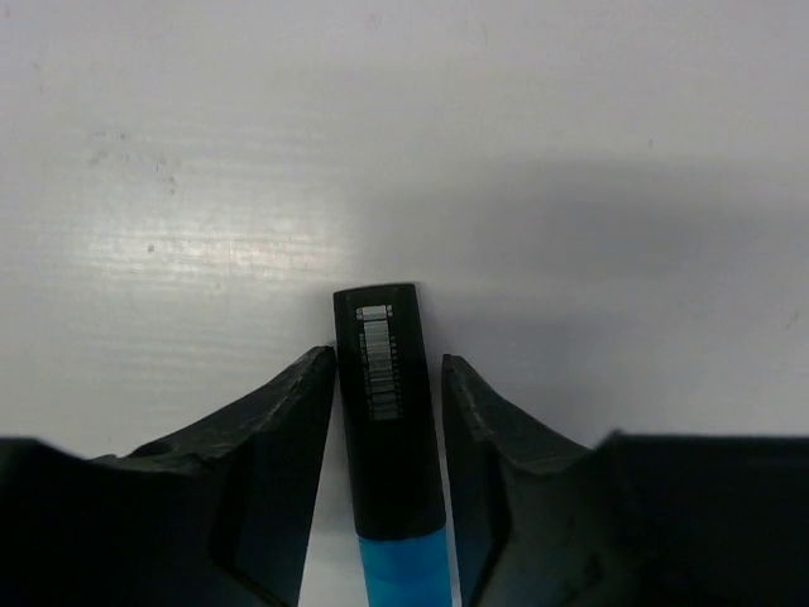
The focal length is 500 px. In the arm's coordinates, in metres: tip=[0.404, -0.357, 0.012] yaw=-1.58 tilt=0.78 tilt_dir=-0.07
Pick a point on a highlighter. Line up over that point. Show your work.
Highlighter: pixel (395, 468)
Going straight down, the gripper lands at: (384, 363)
Offset right in the picture ≈ 0.002 m
Offset up in the picture ≈ -0.026 m
Picture right, in the arm's axes = (cos(yaw), sin(yaw)) = (cos(-1.58), sin(-1.58)) = (-0.009, -1.000)
Picture up, in the arm's axes = (-sin(yaw), cos(yaw)) = (1.000, -0.009)
Move = offset right × picture right + offset up × picture up = 0.002 × (-0.009, -1.000) + (-0.026) × (1.000, -0.009) = (-0.026, -0.002) m
Goal = tip + move = (0.404, -0.357) + (-0.026, -0.002) = (0.378, -0.359) m
Distance to move = √((-0.026)² + (-0.002)²) = 0.026 m
Lined up before the move (within 0.02 m)? 0.026 ≥ 0.02, so no
